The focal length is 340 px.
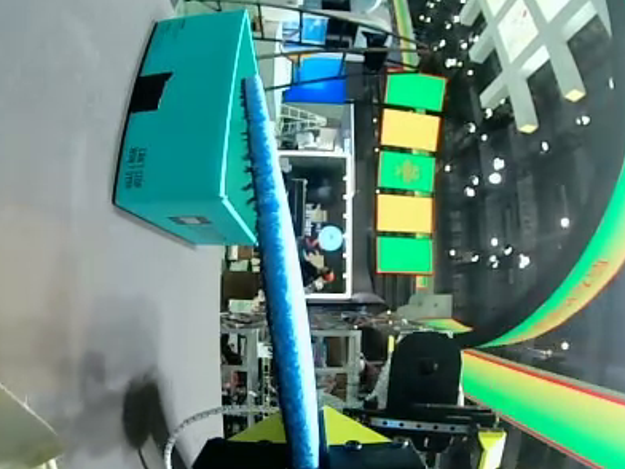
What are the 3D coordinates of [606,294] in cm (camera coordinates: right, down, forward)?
(395.9, 61.7, 321.4)

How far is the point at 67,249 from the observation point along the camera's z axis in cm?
26.9

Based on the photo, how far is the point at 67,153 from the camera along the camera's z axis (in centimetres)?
26.2

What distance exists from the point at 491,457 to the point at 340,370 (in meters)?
2.332

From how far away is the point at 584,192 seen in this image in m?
3.534

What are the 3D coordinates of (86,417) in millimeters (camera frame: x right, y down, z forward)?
(-245, 181, 260)

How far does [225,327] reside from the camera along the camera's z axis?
245.6cm

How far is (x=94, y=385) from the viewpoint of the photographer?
0.954 feet

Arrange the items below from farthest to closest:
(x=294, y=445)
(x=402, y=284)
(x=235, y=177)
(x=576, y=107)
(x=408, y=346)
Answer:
(x=402, y=284) > (x=576, y=107) > (x=235, y=177) > (x=408, y=346) > (x=294, y=445)

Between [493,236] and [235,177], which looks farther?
[493,236]

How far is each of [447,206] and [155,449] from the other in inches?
273.25

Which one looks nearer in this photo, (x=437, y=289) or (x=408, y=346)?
(x=408, y=346)

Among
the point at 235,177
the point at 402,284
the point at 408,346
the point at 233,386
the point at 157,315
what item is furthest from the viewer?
the point at 402,284

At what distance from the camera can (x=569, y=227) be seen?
12.453ft

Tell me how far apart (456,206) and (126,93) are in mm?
6816

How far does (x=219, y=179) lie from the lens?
365mm

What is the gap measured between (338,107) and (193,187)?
6676 mm

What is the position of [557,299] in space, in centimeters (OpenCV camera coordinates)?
(352.2, 79.5, 387.0)

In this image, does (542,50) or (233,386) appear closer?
(233,386)

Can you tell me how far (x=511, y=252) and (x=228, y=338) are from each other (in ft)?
15.528

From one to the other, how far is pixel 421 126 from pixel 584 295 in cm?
451.0

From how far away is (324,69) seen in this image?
5.842m

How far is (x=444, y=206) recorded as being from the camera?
663.2 centimetres
